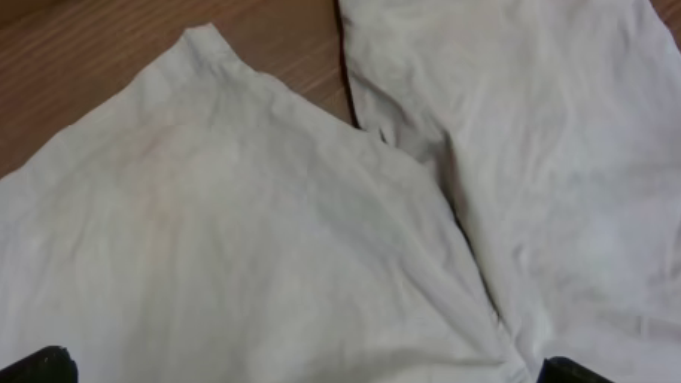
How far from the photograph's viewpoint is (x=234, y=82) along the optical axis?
35.4 centimetres

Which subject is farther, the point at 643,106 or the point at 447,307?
the point at 643,106

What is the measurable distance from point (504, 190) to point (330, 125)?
13.8cm

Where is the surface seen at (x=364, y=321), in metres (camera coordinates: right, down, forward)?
(0.015, 0.087, 0.322)

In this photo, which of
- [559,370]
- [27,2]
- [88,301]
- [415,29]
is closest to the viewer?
[559,370]

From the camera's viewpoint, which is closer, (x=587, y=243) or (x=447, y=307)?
(x=447, y=307)

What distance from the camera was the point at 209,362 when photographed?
0.298 m

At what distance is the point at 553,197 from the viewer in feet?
1.226

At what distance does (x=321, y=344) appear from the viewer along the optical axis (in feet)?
1.027

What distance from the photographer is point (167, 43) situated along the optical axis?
0.353m

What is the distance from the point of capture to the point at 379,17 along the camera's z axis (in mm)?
391

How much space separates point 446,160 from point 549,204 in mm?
84

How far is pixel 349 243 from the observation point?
13.20 inches

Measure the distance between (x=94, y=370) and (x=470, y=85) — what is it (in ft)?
1.096

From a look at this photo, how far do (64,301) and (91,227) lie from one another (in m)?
0.050

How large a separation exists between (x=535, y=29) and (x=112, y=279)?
1.247ft

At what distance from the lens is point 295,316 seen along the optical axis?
31.5cm

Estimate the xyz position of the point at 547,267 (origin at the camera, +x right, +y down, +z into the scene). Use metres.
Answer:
(0.149, 0.055, 0.357)

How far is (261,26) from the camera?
0.371m

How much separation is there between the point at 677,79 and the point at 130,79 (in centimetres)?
44.3

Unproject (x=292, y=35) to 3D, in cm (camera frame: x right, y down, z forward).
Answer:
(-3.7, -12.0, 37.4)

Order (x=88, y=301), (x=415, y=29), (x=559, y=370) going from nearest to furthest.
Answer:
1. (x=559, y=370)
2. (x=88, y=301)
3. (x=415, y=29)
